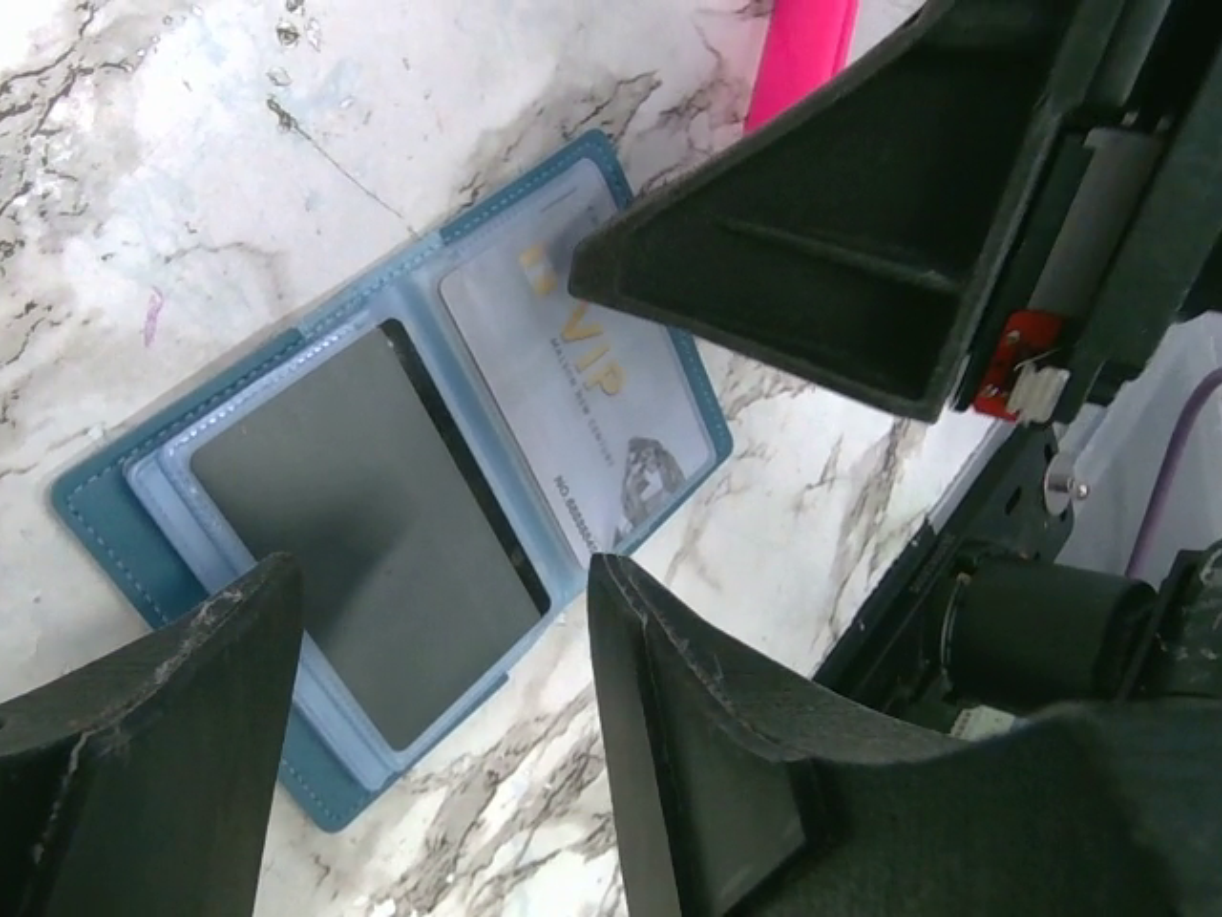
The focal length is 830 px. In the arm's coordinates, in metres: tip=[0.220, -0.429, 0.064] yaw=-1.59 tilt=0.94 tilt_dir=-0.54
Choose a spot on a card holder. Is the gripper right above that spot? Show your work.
Card holder: pixel (134, 505)
Spot straight below the gripper: (358, 542)
Error right in the picture ≈ -0.043 m
Error up in the picture ≈ 0.011 m
Picture right, in the arm's axes = (cos(yaw), sin(yaw)) = (cos(-1.59), sin(-1.59)) = (-0.019, -1.000)
Picture up, in the arm's axes = (-sin(yaw), cos(yaw)) = (1.000, -0.019)
Move = error right · picture right + error up · picture up = -0.043 · (-0.019, -1.000) + 0.011 · (1.000, -0.019) = (0.012, 0.043) m
Goal = tip + move = (0.220, -0.429) + (0.012, 0.043) = (0.232, -0.386) m
Length of the move = √(0.012² + 0.043²) = 0.045 m
Lined up (within 0.02 m)? 0.045 ≥ 0.02, so no
